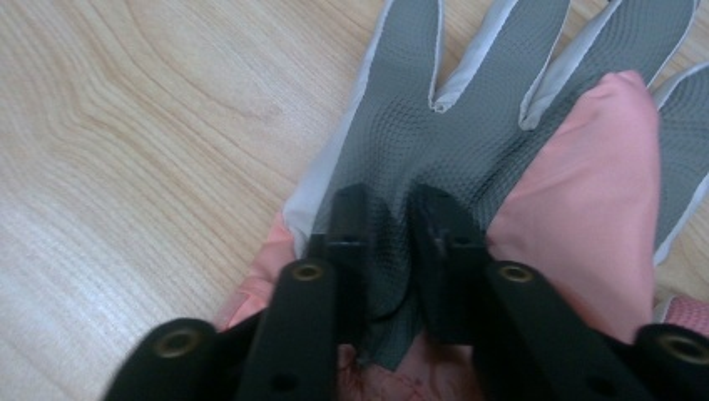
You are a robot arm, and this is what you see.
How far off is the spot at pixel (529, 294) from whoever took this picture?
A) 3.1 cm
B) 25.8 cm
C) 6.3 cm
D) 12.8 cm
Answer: C)
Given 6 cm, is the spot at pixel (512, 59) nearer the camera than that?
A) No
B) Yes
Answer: A)
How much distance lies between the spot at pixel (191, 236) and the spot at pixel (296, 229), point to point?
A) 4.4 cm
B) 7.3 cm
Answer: A)
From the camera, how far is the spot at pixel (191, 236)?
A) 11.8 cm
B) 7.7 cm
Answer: A)
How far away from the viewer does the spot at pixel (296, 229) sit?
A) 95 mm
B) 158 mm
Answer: A)
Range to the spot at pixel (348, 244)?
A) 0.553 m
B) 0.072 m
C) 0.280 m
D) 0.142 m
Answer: B)
